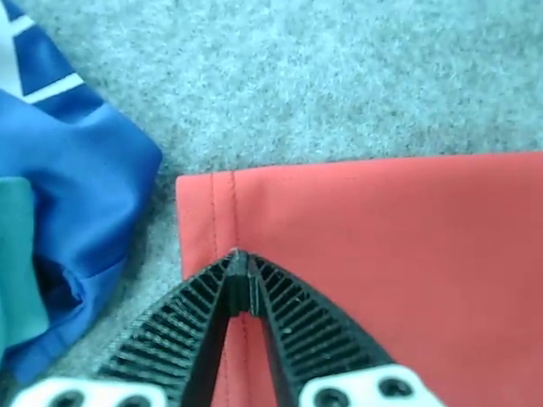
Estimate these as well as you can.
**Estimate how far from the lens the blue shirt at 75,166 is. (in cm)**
It's roughly 11.0 cm from the lens.

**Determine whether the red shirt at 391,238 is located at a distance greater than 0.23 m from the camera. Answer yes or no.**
No

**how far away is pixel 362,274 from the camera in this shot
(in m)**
Approximately 0.124 m.

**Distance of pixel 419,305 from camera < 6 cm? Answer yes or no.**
No

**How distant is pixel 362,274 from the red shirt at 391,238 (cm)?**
roughly 1.4 cm

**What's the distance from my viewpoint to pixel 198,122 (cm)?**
Roughly 13.3 cm from the viewpoint.

